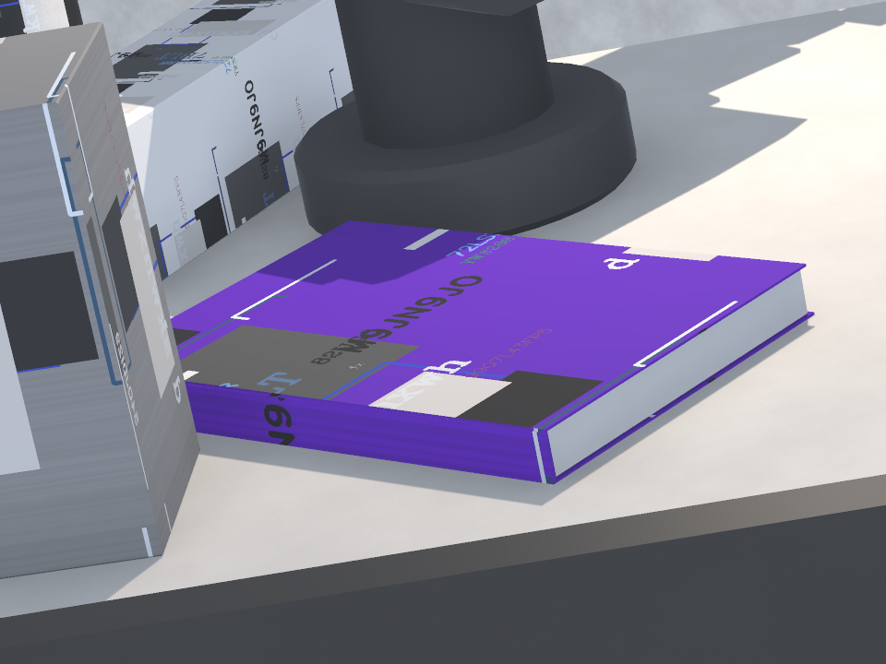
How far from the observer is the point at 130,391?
55.01 inches

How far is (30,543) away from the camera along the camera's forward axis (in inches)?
55.59

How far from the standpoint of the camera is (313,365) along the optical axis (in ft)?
4.925

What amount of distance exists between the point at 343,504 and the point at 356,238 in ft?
0.755

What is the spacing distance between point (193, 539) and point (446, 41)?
1.043ft

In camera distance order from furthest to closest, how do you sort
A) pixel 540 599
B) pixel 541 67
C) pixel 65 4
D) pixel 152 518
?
1. pixel 65 4
2. pixel 541 67
3. pixel 152 518
4. pixel 540 599

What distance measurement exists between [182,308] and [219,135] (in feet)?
0.332

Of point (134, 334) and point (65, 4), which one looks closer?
point (134, 334)

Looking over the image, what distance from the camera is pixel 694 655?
105.0 centimetres

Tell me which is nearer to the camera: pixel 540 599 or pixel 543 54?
pixel 540 599

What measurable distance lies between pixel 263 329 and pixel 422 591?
0.512 meters

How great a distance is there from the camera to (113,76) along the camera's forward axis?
1445mm

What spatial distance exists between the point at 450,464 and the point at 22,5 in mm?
477

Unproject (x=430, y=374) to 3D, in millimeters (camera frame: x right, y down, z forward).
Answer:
(-5, 16, 1469)

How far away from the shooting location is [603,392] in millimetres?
1420

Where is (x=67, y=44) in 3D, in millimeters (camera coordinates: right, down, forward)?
(-131, -101, 1420)

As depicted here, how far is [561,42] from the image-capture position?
4.979 metres

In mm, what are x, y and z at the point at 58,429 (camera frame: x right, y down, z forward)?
(-132, 34, 1395)

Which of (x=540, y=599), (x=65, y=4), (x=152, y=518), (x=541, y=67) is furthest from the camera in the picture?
(x=65, y=4)

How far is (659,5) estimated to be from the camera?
489.1 cm

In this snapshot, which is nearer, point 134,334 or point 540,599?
point 540,599

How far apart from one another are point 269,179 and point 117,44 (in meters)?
3.584

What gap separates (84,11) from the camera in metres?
5.313
